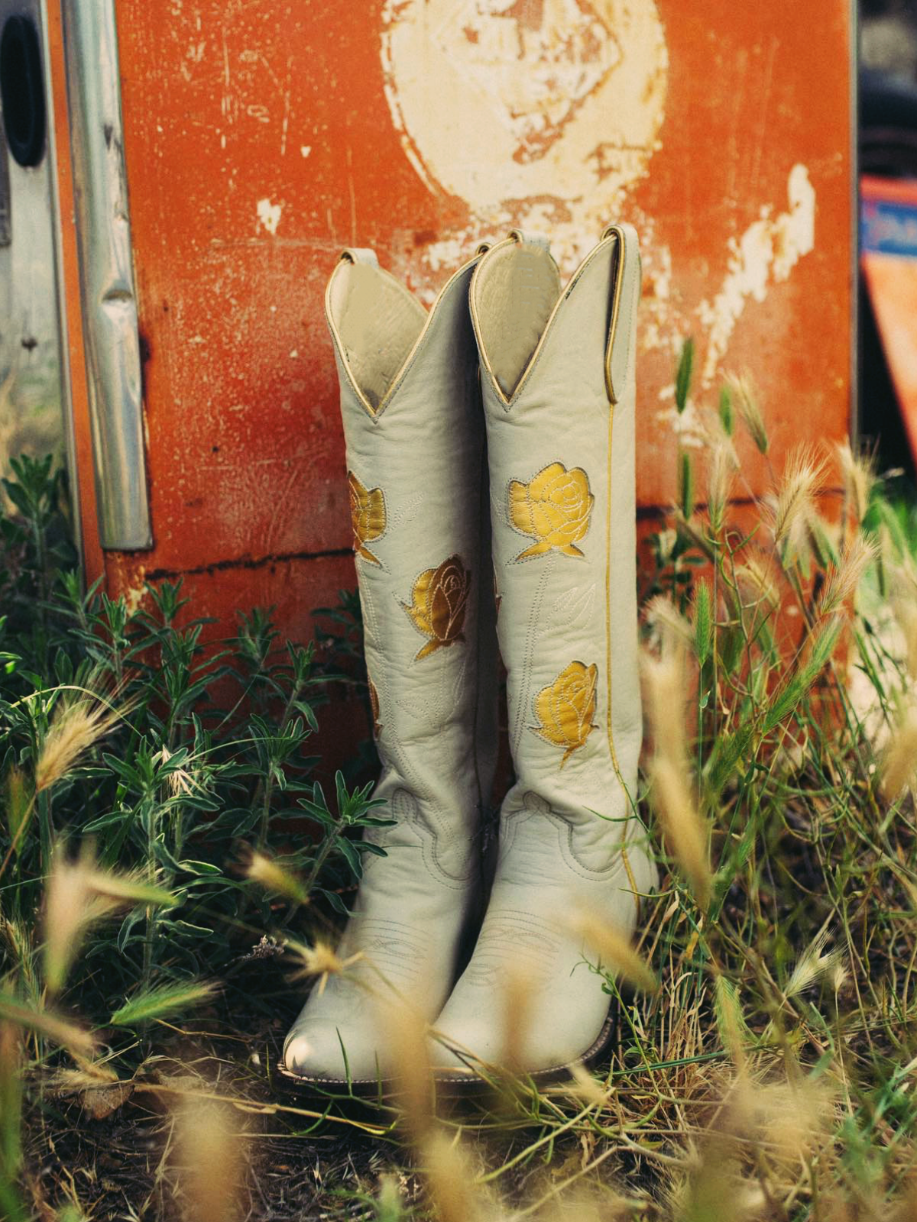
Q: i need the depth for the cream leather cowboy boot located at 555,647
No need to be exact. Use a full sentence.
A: The camera depth at the cream leather cowboy boot located at 555,647 is 87 centimeters.
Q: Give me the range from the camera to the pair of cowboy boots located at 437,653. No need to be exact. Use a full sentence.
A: The z-distance from the camera to the pair of cowboy boots located at 437,653 is 90 centimeters.
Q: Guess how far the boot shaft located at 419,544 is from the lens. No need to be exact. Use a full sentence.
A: From where the picture was taken, the boot shaft located at 419,544 is about 88 centimeters away.
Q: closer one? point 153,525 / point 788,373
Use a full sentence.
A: Of point 153,525 and point 788,373, the one in front from the camera's view is point 153,525.
